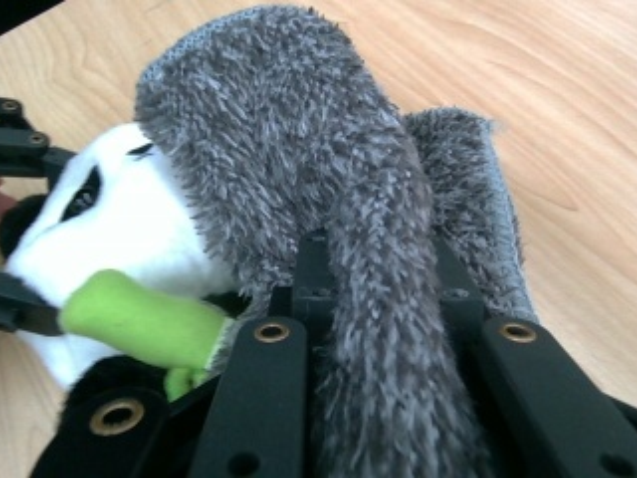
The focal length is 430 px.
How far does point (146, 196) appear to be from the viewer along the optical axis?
0.451 ft

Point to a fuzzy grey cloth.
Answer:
(281,128)

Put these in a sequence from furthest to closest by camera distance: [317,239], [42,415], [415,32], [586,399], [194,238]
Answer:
[415,32] → [42,415] → [194,238] → [317,239] → [586,399]

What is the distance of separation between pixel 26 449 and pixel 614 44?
1.307 ft

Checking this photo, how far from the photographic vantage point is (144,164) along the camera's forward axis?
142mm

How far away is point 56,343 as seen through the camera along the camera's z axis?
167mm

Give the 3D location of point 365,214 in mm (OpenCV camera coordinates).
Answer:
(9, -5, 85)

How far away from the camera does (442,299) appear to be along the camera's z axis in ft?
0.25

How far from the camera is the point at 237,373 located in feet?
0.20

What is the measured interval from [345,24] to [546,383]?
0.30 meters

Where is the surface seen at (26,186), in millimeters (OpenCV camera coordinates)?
(-192, -35, 290)

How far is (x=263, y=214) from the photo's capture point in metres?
0.11

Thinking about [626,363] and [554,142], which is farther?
[554,142]

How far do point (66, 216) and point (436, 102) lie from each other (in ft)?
0.69

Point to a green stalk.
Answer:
(142, 323)

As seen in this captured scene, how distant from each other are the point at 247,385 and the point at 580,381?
0.151ft

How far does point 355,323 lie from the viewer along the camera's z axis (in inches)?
2.88

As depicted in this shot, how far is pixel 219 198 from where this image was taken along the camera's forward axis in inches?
4.41

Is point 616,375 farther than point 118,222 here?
Yes
